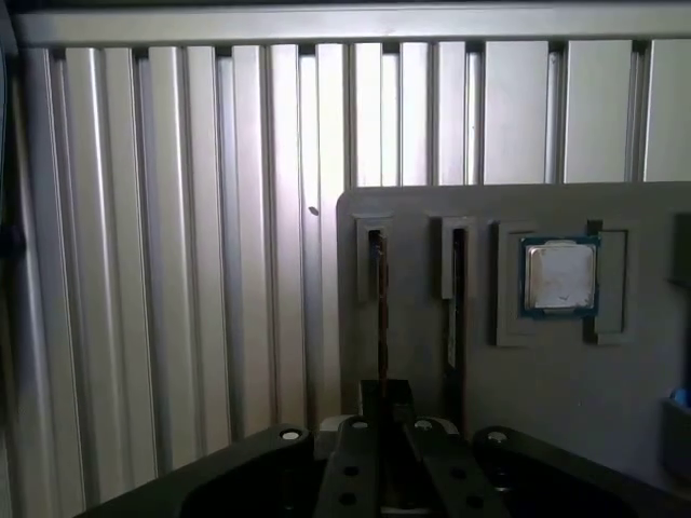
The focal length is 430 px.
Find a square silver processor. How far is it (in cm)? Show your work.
Position in the image: (559, 267)
Edges: (524, 275), (595, 276)
Size in pixels = sqrt((595 - 524)^2 + (276 - 275)^2) = 71 px
Physical size: about 3.3 cm
Depth = focal length * physical size / size in pixels = 430 * 3.3 / 71 = 20.0 cm
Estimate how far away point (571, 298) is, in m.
0.193
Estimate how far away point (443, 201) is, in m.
0.200
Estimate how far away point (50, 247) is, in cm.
21.0
